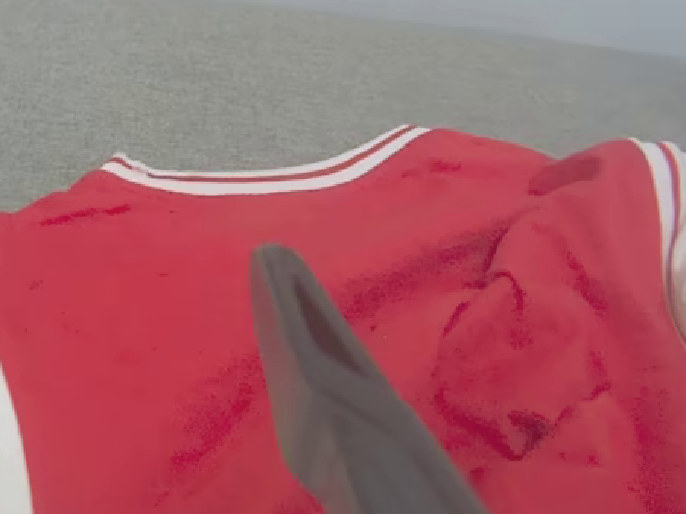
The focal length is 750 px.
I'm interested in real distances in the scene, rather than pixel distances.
Please give distance of the spot at pixel (221,9) from the spot at pixel (192,347). It's about 0.260 metres.
Which of these two is further from the camera: the spot at pixel (221,9), the spot at pixel (189,361)? The spot at pixel (221,9) sits farther back.
Report the point-to-point distance between the spot at pixel (476,396) and the spot at pixel (128,177). They're about 0.146 metres apart.
